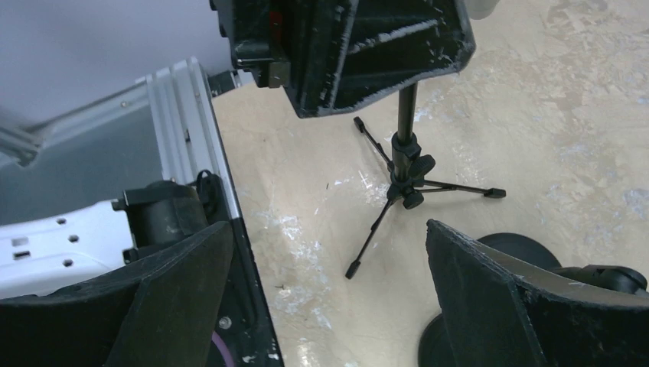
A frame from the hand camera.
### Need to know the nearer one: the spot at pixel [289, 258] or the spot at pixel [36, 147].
The spot at pixel [289, 258]

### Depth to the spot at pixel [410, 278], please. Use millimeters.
Roughly 369 mm

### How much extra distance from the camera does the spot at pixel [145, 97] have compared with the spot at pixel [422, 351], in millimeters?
Roughly 159 mm

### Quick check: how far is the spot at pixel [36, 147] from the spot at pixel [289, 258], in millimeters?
Roughly 451 mm

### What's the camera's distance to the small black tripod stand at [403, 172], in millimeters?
Roughly 276 mm

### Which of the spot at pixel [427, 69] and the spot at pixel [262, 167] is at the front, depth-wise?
The spot at pixel [427, 69]

